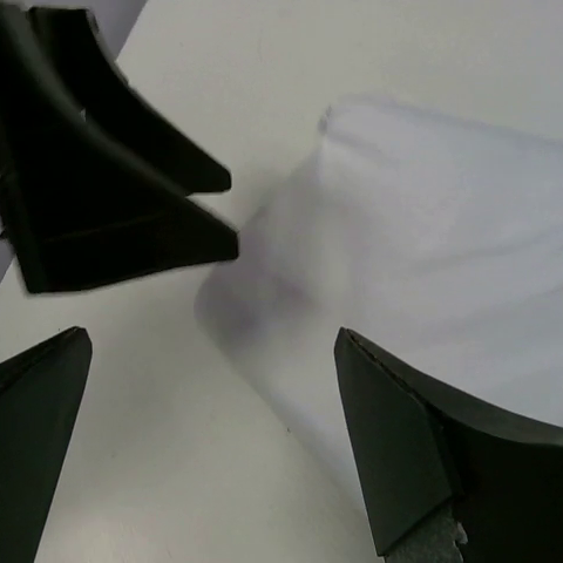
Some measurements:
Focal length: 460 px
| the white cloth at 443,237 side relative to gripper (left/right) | right |
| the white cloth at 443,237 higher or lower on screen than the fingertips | higher |
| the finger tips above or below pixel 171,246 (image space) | below |
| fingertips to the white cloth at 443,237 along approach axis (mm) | 98 |
